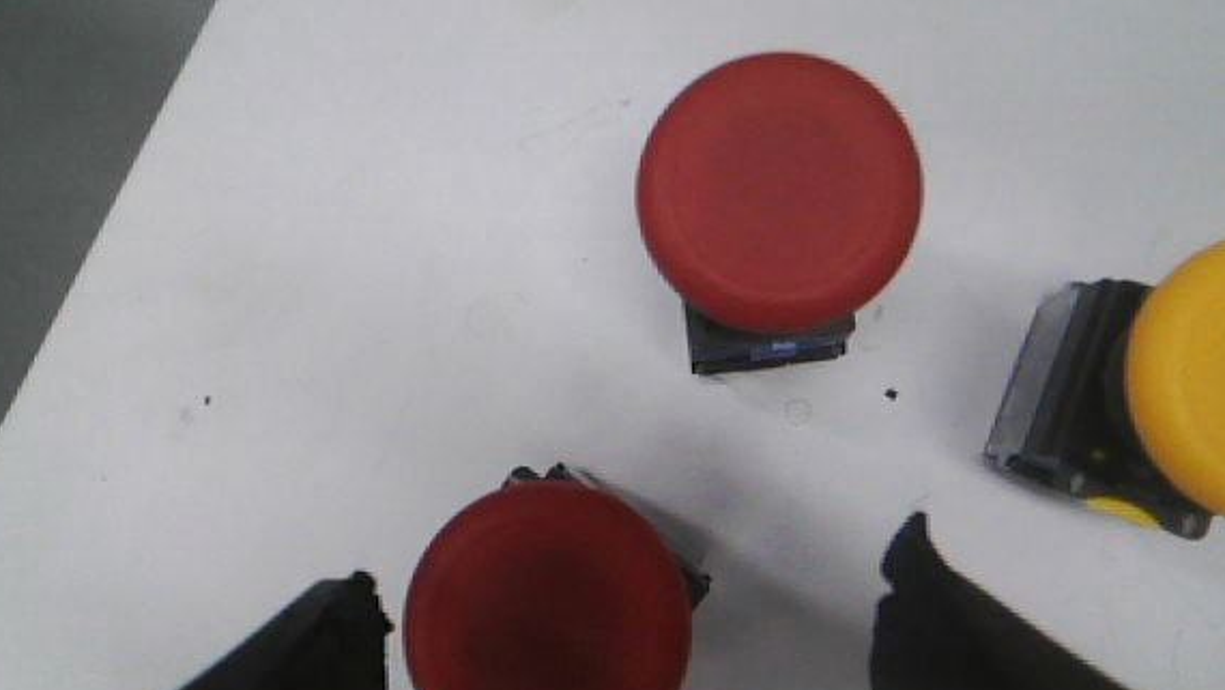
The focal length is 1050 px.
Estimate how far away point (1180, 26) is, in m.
0.213
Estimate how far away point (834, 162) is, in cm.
14.1
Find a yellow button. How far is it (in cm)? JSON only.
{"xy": [1217, 362], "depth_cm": 13.4}
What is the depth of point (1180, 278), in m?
0.138
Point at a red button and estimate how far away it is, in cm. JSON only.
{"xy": [779, 177], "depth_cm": 14.1}
